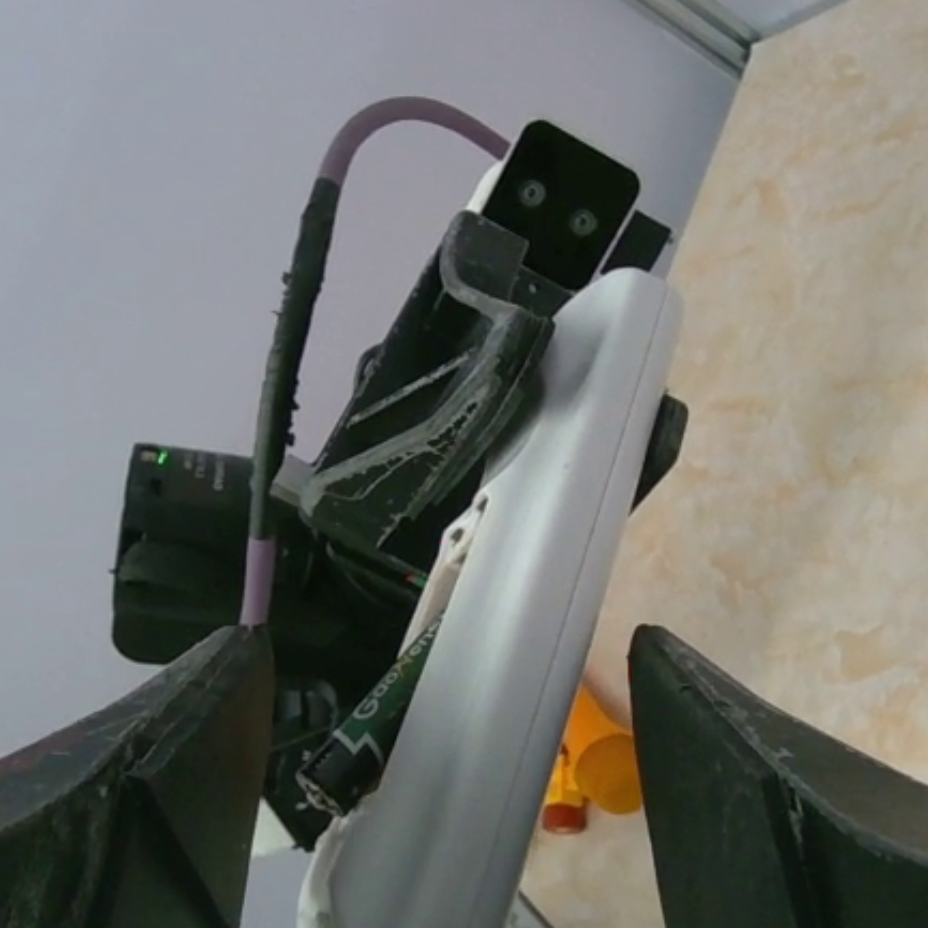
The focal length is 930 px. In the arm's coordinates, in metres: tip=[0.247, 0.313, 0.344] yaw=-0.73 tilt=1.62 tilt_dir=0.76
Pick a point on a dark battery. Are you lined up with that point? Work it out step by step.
Dark battery: at (339, 776)
Spot straight below the gripper: (445, 644)
Offset right in the image ≈ -0.014 m
Offset up in the image ≈ -0.020 m
Image right, in the arm's axes = (cos(yaw), sin(yaw)) = (cos(-0.73), sin(-0.73)) = (0.745, -0.667)
Image up, in the arm's axes = (-sin(yaw), cos(yaw)) = (0.667, 0.745)
Move = offset right × image right + offset up × image up = -0.014 × (0.745, -0.667) + (-0.020) × (0.667, 0.745) = (-0.024, -0.006) m
Target = tip + move = (0.247, 0.313) + (-0.024, -0.006) = (0.223, 0.307) m
Distance to move = √((-0.024)² + (-0.006)²) = 0.025 m
Lined up (within 0.02 m)? 0.025 ≥ 0.02, so no
